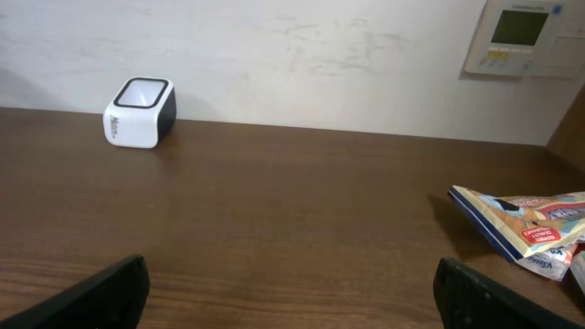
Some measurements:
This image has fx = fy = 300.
> How far should the hand move laterally to line up with the packet at pixel column 528, row 225?
1) 23 cm left 2) 23 cm right
2
> How far does the hand have to reach forward to get level with the packet at pixel column 528, row 225?
1) 10 cm 2) 7 cm 3) 16 cm 4) 4 cm
3
